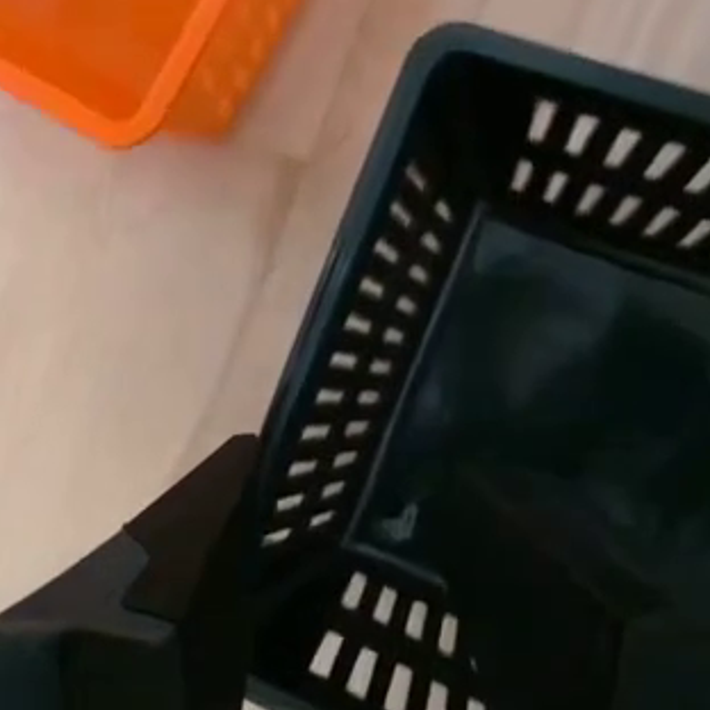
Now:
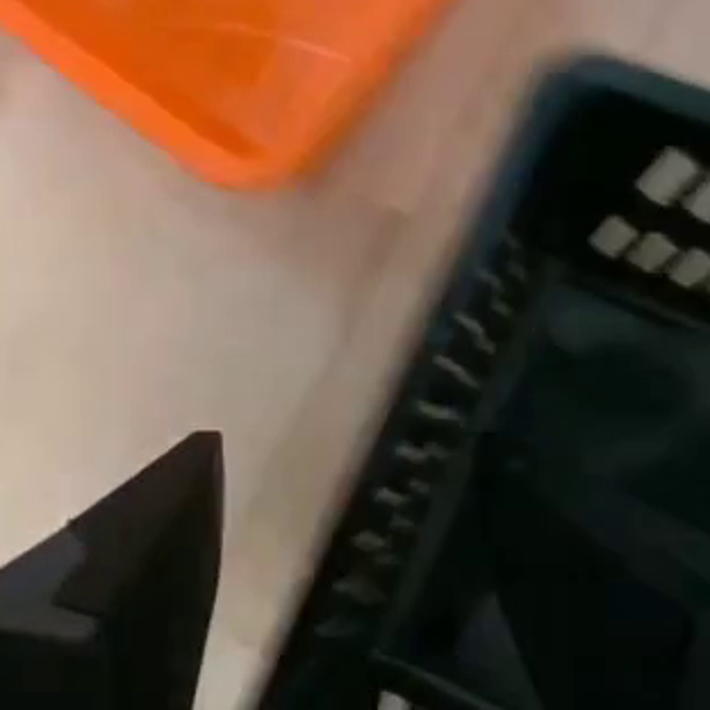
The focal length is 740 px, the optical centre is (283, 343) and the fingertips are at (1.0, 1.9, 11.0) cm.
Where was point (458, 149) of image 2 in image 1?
[342, 96]
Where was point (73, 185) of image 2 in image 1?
[31, 174]
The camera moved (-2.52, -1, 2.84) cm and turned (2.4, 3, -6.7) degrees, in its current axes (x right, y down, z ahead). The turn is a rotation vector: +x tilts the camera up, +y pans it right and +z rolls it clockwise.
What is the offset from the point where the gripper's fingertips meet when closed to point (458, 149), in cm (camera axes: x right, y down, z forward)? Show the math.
Match in image 1: (342, 96)
Lens distortion: small
Corrected for the turn = (342, 96) rotated by (-2.4, -3, 6.7) degrees = (329, 137)
Shift in x = 329 - 458 = -129 px
Pixels from centre = 329 - 283 = 46 px
Depth = (focal length * move right - pixels from centre * move ahead) / shift = (740 * (-2.52) - 46 * 2.84) / (-129) = (-1864.8 - 130.64) / (-129) = -1995.44 / (-129) = 15.5 cm
Right of the camera = (x - centre x) * depth / focal length = (458 - 283) * 15.5 / 740 = 3.7 cm
Down from the camera = (y - centre y) * depth / focal length = (149 - 343) * 15.5 / 740 = -4.1 cm
From the fingertips = (right, down, depth) - fingertips = (3.7, -4.1, 15.5) - (1.0, 1.9, 11.0) = (2.7, -6.0, 4.5) cm
Would the fingertips close on that exact spot? no
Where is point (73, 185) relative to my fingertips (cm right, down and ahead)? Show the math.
Match in image 1: (31, 174)
Lens distortion: small
Corrected for the turn = (31, 174) rotated by (-2.4, -3, 6.7) degrees = (10, 173)
Shift in x = 10 - 73 = -63 px
Pixels from centre = 10 - 283 = -273 px
Depth = (focal length * move right - pixels from centre * move ahead) / shift = (740 * (-2.52) - (-273) * 2.84) / (-63) = (-1864.8 - (-775.32)) / (-63) = -1089.48 / (-63) = 17.3 cm
Right of the camera = (x - centre x) * depth / focal length = (73 - 283) * 17.3 / 740 = -4.9 cm
Down from the camera = (y - centre y) * depth / focal length = (185 - 343) * 17.3 / 740 = -3.7 cm
From the fingertips = (right, down, depth) - fingertips = (-4.9, -3.7, 17.3) - (1.0, 1.9, 11.0) = (-5.9, -5.6, 6.3) cm
Would the fingertips close on that exact spot? no
